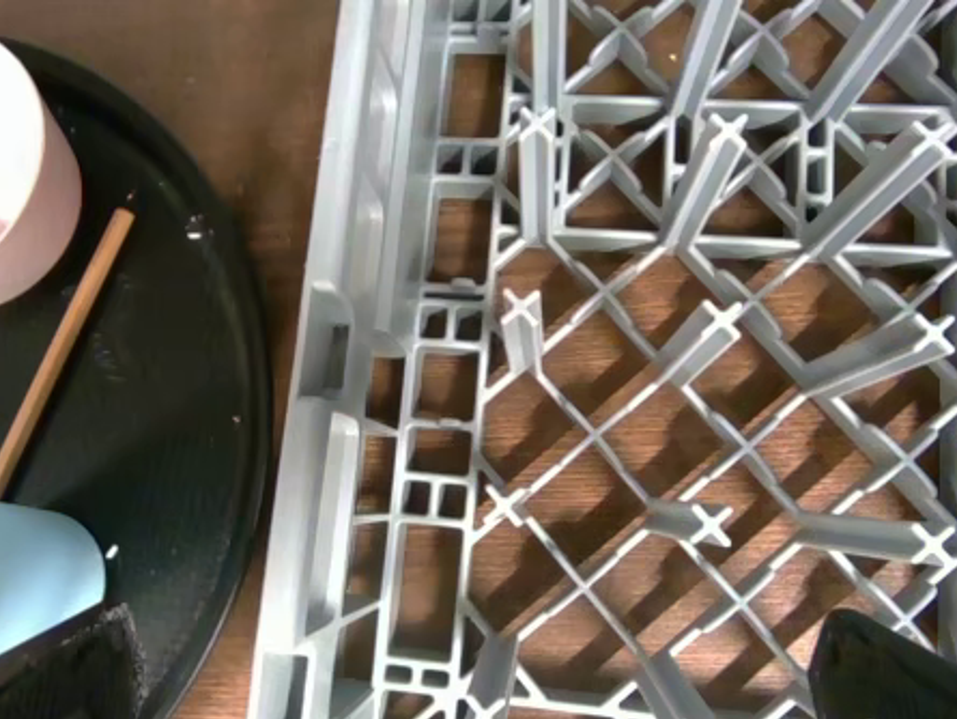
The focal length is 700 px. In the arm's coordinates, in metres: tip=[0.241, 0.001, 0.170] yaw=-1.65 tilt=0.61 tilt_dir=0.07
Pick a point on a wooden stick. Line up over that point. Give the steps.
Wooden stick: at (74, 319)
Going straight down, the gripper lands at: (516, 554)
Error right in the picture ≈ -0.189 m
Error up in the picture ≈ 0.096 m
Picture right, in the arm's axes = (cos(yaw), sin(yaw)) = (cos(-1.65), sin(-1.65)) = (-0.079, -0.997)
Picture up, in the arm's axes = (-sin(yaw), cos(yaw)) = (0.997, -0.079)
Move = error right × picture right + error up × picture up = -0.189 × (-0.079, -0.997) + 0.096 × (0.997, -0.079) = (0.111, 0.181) m
New position = tip + move = (0.241, 0.001) + (0.111, 0.181) = (0.352, 0.182) m
Length of the move = √(0.111² + 0.181²) = 0.212 m
Lined up to begin with (within 0.02 m)? 0.212 ≥ 0.02, so no
